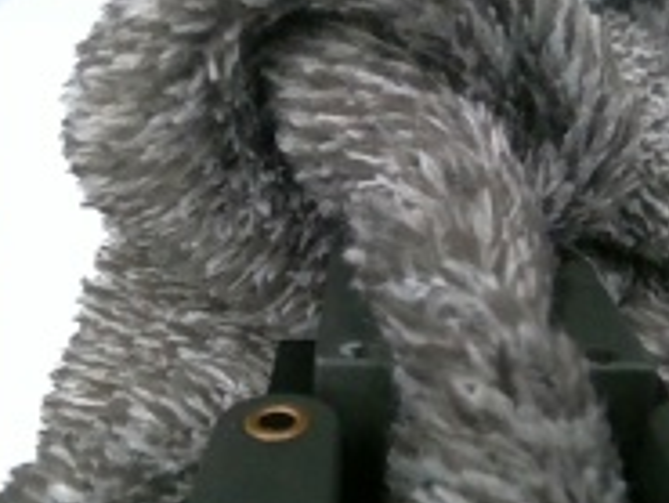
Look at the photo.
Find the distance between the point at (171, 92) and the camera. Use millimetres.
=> 90 millimetres.
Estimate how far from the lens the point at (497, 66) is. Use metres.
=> 0.087 metres.
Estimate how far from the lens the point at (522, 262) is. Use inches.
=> 3.1 inches.
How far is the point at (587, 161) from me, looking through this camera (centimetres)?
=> 9.1 centimetres.
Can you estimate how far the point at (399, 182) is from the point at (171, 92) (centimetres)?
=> 2.9 centimetres.
